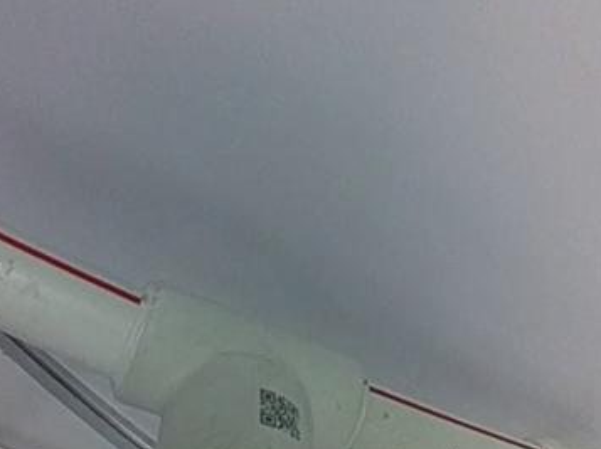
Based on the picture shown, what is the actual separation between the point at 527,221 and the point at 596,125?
0.282 ft

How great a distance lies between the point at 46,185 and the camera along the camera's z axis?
1.744ft

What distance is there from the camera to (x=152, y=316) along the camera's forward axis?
13.2cm

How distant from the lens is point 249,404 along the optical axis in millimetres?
123

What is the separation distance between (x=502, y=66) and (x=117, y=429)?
1.647 ft

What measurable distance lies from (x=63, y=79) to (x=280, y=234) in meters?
0.247

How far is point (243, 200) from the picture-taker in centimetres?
46.8

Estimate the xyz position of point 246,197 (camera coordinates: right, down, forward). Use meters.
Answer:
(-0.043, -0.022, 0.466)

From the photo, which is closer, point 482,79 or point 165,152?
point 482,79

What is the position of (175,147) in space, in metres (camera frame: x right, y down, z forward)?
(-0.103, -0.065, 0.473)

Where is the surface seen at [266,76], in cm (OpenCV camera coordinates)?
(-2.6, -11.2, 43.1)

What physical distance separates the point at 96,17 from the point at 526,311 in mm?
430

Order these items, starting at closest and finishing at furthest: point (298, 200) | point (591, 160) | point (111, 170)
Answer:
1. point (591, 160)
2. point (298, 200)
3. point (111, 170)

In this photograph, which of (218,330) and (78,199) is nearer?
(218,330)

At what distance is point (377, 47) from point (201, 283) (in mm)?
251

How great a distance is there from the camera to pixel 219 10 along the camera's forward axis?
42.7cm

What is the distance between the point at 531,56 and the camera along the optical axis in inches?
14.35

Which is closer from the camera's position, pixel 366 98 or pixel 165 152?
pixel 366 98

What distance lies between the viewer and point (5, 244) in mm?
126

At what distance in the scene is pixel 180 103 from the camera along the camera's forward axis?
460 mm

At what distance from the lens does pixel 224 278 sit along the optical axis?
495mm

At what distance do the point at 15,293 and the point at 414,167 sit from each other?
33.3 centimetres

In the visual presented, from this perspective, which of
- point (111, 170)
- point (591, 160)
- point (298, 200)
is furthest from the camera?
point (111, 170)
